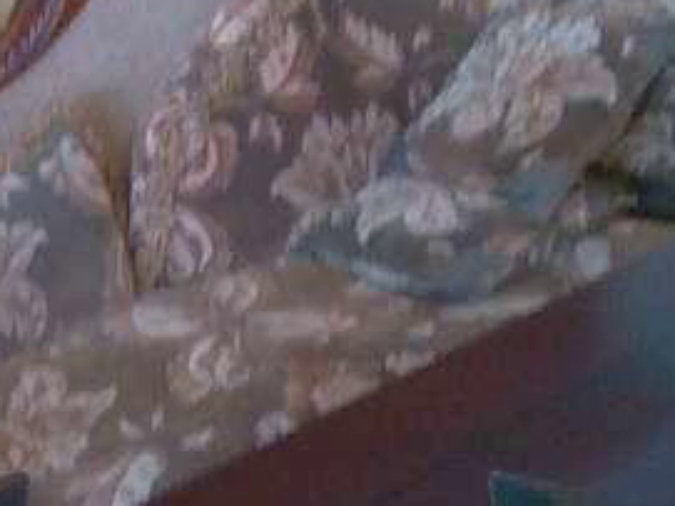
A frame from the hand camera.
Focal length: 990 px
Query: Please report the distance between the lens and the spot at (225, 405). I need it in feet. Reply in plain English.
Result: 4.0ft, roughly.
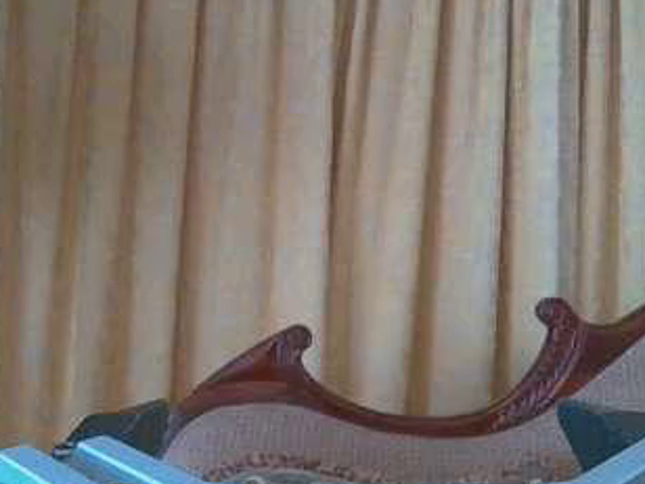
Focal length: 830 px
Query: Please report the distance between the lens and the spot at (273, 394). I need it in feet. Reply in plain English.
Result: 5.7ft, roughly.
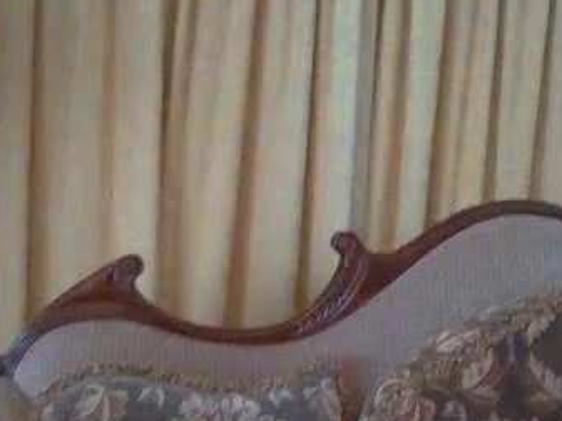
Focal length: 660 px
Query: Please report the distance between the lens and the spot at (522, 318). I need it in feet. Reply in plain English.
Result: 5.2ft, roughly.
